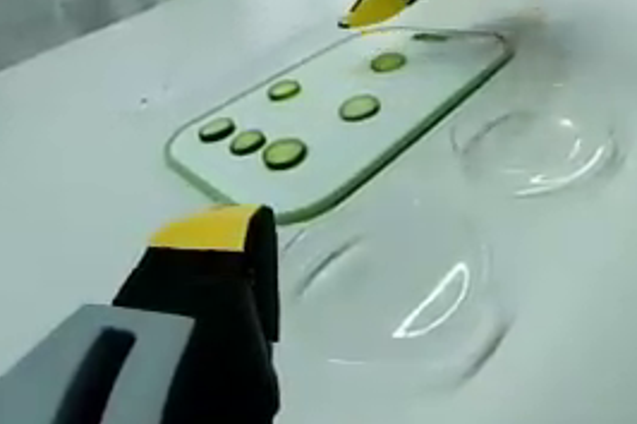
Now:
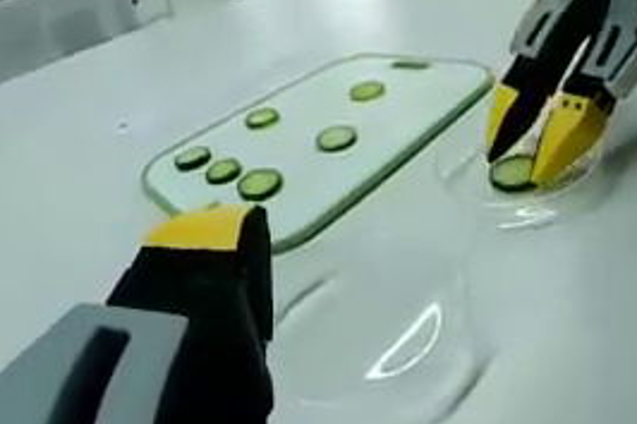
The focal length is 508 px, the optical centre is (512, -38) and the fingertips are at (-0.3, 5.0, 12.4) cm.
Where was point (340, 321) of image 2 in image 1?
[366, 283]
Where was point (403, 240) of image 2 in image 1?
[426, 205]
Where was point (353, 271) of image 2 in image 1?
[378, 236]
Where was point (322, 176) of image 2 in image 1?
[345, 144]
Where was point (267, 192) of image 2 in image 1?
[291, 161]
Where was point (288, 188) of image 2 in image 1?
[312, 156]
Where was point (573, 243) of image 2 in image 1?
[587, 210]
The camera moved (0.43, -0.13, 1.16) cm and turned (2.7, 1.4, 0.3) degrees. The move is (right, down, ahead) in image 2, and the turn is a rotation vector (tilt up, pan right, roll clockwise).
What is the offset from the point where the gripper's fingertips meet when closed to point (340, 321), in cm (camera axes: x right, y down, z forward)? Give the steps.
In image 1: (366, 283)
Lens distortion: too large to triangulate
Estimated depth ≈ 18.0 cm
Right of the camera ≈ -7.9 cm
Down from the camera ≈ 16.5 cm
Offset = (right, down, depth) − fingertips = (-7.9, 16.5, 18.0) − (-0.3, 5.0, 12.4) = (-7.6, 11.5, 5.6) cm
Between the fingers? no
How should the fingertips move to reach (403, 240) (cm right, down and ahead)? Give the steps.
In image 1: (426, 205)
Lens distortion: too large to triangulate
Estimated depth ≈ 24.0 cm
Right of the camera ≈ -5.9 cm
Down from the camera ≈ 15.0 cm
Offset = (right, down, depth) − fingertips = (-5.9, 15.0, 24.0) − (-0.3, 5.0, 12.4) = (-5.6, 10.0, 11.6) cm
Between the fingers? no
